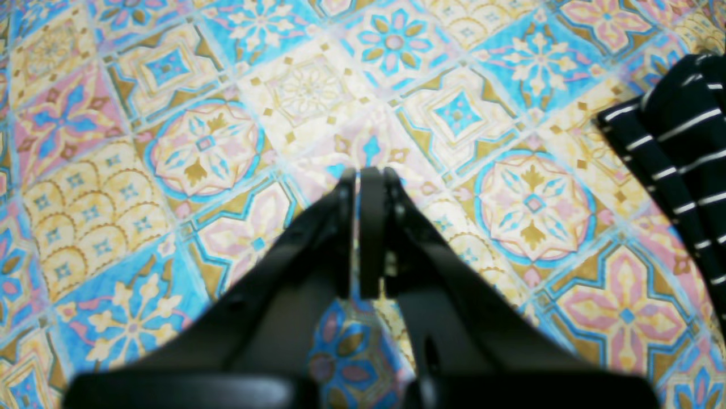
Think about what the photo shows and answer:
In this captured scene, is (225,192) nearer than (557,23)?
Yes

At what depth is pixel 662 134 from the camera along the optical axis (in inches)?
8.61

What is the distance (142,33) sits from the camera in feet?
0.874

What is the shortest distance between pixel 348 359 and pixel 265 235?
0.097 m

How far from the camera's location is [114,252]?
20.7 cm

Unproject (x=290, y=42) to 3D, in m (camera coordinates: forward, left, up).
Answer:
(0.264, 0.068, 0.141)

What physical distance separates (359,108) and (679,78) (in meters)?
0.223

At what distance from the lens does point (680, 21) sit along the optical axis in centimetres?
27.2

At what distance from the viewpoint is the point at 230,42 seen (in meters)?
0.264

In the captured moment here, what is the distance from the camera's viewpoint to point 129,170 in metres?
0.224

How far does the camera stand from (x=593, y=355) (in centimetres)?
18.8

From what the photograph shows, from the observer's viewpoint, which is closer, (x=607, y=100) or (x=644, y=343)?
(x=644, y=343)

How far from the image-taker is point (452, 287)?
67 mm

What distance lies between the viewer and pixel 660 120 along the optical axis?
217 millimetres

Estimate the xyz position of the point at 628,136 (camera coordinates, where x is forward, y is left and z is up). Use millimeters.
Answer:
(225, -192, 53)

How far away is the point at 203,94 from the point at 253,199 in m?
0.103

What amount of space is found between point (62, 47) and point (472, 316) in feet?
1.275

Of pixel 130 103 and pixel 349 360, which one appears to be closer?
pixel 349 360

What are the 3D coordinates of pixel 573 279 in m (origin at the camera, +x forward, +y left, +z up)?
(0.202, -0.134, -0.048)

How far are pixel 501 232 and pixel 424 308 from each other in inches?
5.99

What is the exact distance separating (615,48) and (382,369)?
32.0 centimetres
